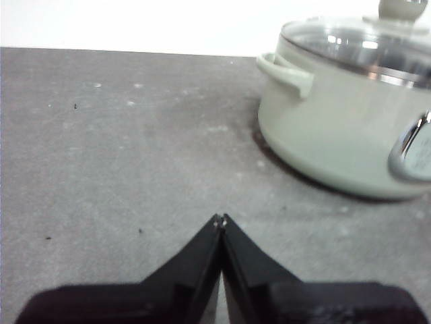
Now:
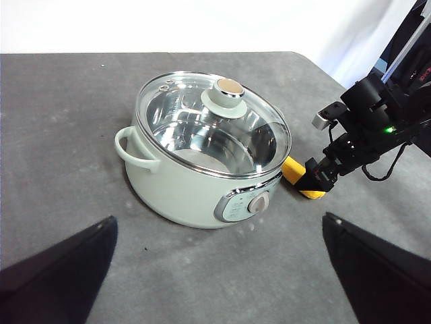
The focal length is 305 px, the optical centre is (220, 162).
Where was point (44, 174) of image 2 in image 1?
[172, 128]
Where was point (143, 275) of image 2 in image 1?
[284, 235]
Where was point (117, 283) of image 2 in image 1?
[250, 236]
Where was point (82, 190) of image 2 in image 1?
[209, 145]
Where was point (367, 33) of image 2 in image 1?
out of view
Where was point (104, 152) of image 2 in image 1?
[233, 119]
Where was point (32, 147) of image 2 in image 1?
[164, 108]
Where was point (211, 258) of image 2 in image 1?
[381, 236]
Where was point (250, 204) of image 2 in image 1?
out of view
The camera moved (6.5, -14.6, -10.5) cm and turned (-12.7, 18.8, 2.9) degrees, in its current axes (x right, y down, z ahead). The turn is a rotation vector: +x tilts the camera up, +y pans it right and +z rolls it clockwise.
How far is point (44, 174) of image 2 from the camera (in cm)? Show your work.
Same point in image 1: (172, 128)
Lens distortion: small
Corrected for the turn = (172, 128) rotated by (12.7, -18.8, -2.9) degrees = (49, 53)
Parallax in y = 53 − 174 = -121 px
Pixels from centre = 53 − 162 = -109 px
Depth = (focal length × move down − pixels from centre × move ahead) / parallax = (305 × (-14.6) − (-109) × (-10.5)) / (-121) = (-4453 − 1144.5) / (-121) = -5597.5 / (-121) = 46.3 cm
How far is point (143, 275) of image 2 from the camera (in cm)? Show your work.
Same point in image 1: (284, 235)
Lens distortion: small
Corrected for the turn = (284, 235) rotated by (12.7, -18.8, -2.9) degrees = (184, 164)
Parallax in y = 164 − 275 = -111 px
Pixels from centre = 164 − 162 = 2 px
Depth = (focal length × move down − pixels from centre × move ahead) / parallax = (305 × (-14.6) − 2 × (-10.5)) / (-111) = (-4453 − (-21)) / (-111) = -4432 / (-111) = 39.9 cm
